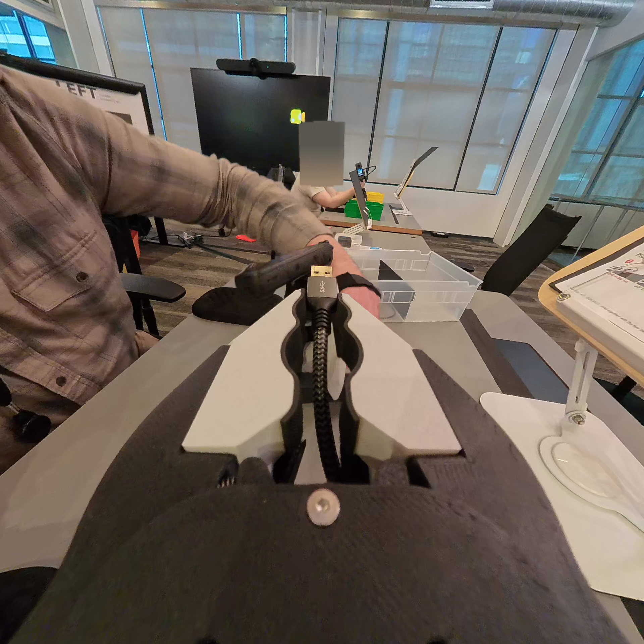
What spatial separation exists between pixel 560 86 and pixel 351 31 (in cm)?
302.0

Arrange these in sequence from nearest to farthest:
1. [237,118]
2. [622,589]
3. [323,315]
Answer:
[323,315] < [622,589] < [237,118]

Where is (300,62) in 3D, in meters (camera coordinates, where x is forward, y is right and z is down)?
(3.871, -0.310, -3.713)

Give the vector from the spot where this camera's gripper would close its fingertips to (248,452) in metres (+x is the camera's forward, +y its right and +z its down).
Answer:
(-0.089, -0.018, 0.045)

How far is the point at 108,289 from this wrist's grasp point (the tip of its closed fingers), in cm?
41.9

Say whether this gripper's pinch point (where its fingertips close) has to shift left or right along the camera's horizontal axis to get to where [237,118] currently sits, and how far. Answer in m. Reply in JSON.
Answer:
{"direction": "left", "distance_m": 1.026}

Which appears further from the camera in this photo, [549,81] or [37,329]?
[549,81]

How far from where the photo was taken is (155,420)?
0.069m

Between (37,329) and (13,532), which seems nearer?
(13,532)

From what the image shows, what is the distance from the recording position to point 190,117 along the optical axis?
14.830ft

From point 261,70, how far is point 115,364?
382.2cm

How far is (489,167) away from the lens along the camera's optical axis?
446.4 cm

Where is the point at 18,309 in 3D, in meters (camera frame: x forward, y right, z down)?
(0.314, -0.353, -0.014)

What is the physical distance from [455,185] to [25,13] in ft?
21.183

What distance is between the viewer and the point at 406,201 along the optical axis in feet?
15.762

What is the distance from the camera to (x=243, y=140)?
339.2 cm

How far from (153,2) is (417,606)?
6.153 meters

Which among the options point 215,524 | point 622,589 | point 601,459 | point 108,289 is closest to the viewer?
point 215,524

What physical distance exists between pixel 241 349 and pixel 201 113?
170.99 inches

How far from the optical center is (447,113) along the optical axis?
13.770 ft

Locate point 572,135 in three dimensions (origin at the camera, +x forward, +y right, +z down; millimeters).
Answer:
(3811, 3532, -2633)

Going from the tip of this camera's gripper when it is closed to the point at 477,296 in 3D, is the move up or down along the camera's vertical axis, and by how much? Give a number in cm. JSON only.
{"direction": "up", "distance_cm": 5.5}

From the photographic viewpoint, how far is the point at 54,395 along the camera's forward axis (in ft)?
1.170

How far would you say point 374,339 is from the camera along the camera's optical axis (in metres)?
0.099

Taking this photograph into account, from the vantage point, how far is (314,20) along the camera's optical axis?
363.3 centimetres

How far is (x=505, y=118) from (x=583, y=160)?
4.291 ft

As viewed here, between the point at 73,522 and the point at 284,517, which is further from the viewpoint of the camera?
the point at 73,522
